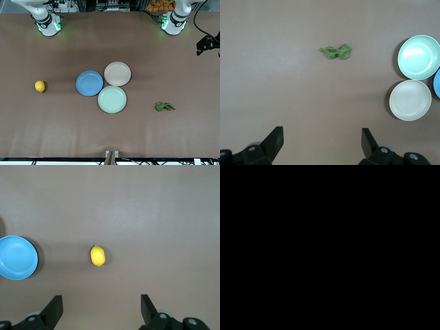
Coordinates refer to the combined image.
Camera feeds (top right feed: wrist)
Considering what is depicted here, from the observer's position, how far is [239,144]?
2.190 feet

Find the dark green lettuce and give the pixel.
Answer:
[336,52]

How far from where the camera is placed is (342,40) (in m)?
0.603

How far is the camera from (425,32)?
60.0 centimetres

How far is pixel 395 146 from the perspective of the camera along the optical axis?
0.674 meters

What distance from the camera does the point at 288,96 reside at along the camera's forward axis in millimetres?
636

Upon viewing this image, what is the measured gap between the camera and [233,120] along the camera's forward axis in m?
0.651

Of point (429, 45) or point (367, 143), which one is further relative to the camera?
point (429, 45)

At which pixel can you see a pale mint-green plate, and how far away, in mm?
(418, 57), 607 mm

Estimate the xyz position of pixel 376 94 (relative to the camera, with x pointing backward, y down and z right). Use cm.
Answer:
(-63.8, 5.3, 21.8)

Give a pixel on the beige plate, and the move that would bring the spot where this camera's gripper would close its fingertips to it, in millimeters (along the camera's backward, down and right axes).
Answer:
[410, 100], offset (-471, 17, 391)

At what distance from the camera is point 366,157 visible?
0.124 metres

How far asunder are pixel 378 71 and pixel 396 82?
0.333 ft

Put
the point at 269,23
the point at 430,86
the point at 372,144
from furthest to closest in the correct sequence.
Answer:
the point at 430,86 → the point at 269,23 → the point at 372,144

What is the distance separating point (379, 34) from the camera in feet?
1.970

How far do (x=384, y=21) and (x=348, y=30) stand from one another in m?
0.167

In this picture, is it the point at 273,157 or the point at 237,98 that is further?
the point at 237,98

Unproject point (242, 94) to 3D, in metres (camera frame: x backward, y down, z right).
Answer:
(-0.634, 0.050, -0.427)

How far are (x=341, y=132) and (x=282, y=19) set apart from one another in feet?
1.959

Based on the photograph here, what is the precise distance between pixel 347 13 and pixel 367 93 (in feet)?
1.227
